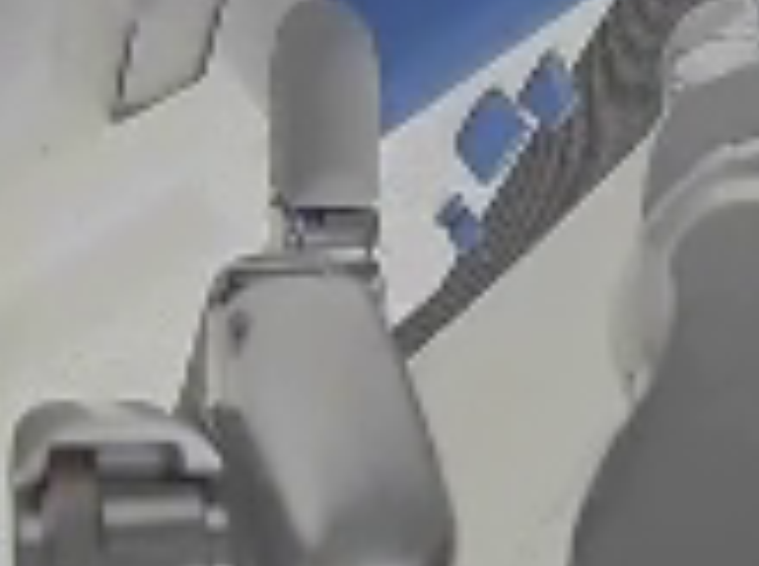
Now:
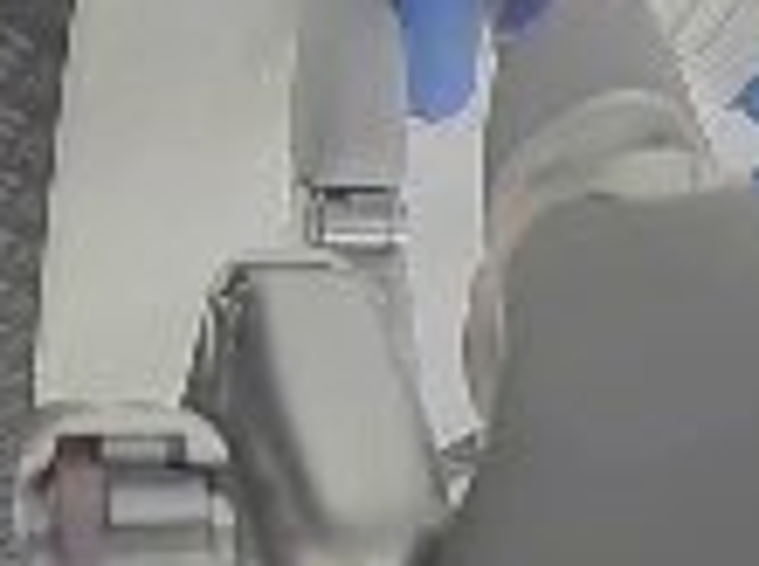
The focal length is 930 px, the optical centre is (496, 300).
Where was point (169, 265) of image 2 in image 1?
out of view
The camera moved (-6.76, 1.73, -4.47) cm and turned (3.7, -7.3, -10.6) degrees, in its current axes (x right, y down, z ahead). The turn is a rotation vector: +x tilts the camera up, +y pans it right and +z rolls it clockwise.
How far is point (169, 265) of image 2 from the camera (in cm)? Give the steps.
In image 1: out of view, so can't triangulate
Depth ~ 15.4 cm
